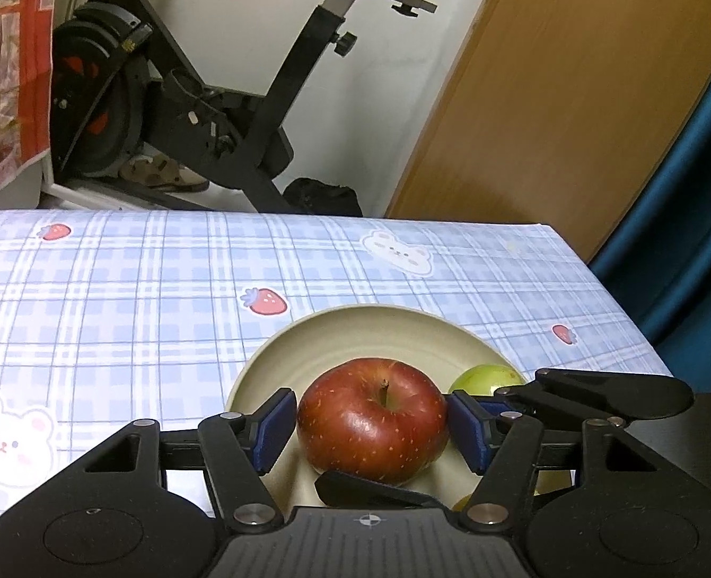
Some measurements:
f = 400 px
Q: Can you estimate how far the surface at (627,129) is from the surface at (219,250) (centimetres)? Number only.
A: 50.3
Q: How far does the surface at (53,211) lie from the point of view of this shot (centimetres)? Number only.
A: 26.0
Q: how far away is the surface at (588,441) from the surface at (552,264)
Measure in centimetres. Number only.
A: 39.7
Q: Please tell me the depth of the surface at (113,235) as seen from the camera. Measure in centimetres. Number only.
A: 25.5
Q: i need the depth for the surface at (627,129)
Measure in centimetres. Number only.
A: 39.7
Q: Please compute the straight-line distance between the surface at (113,235) and the surface at (289,40). Measure in centimetres. Number only.
A: 91.8
Q: Where along the depth axis is the surface at (552,264), counting from the camera (centimetres)? Number only.
A: 42.9
